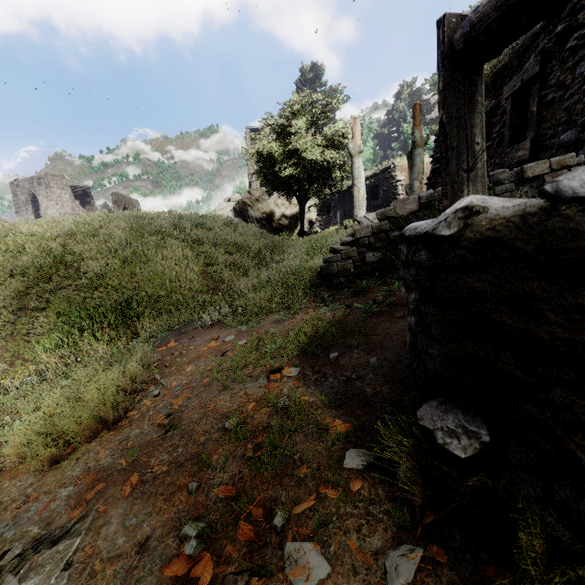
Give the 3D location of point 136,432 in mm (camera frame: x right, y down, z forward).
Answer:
(-1031, 928, 1936)

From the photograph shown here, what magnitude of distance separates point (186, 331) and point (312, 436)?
307 centimetres

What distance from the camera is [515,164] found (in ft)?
16.5

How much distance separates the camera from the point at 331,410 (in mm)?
1568

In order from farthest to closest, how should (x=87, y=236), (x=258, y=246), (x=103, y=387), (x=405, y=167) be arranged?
(x=405, y=167) → (x=258, y=246) → (x=87, y=236) → (x=103, y=387)

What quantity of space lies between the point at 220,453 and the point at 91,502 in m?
0.67

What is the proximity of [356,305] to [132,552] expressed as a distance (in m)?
2.15

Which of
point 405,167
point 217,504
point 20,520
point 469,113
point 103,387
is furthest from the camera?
point 405,167

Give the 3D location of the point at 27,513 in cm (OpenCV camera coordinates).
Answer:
(-138, 115, 152)

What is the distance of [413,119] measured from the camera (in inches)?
194

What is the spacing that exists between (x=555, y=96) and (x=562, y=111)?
0.34 meters

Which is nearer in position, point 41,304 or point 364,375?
point 364,375

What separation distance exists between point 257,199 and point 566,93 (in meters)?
22.0

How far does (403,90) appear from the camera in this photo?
3369 cm

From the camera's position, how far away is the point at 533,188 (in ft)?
10.2

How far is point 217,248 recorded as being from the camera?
7.18 m

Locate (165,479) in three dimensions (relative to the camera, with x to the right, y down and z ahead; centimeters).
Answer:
(-63, 93, 145)

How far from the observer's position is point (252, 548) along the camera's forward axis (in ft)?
3.34

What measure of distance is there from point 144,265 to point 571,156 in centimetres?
648

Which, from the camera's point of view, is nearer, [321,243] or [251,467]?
[251,467]

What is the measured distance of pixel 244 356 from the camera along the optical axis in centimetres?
251

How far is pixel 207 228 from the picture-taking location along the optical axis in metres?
8.91

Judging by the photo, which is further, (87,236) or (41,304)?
(87,236)
